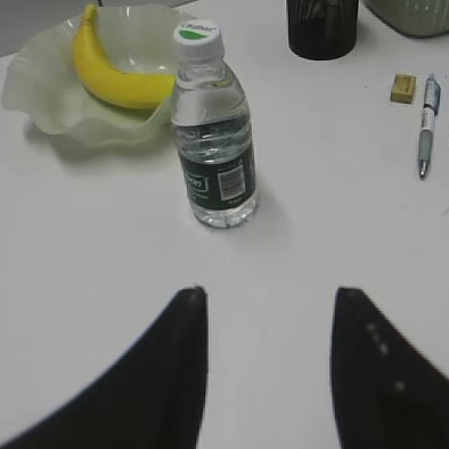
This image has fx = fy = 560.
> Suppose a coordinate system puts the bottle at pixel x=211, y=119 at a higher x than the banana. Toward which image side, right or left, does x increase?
right
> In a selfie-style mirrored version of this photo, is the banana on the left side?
no
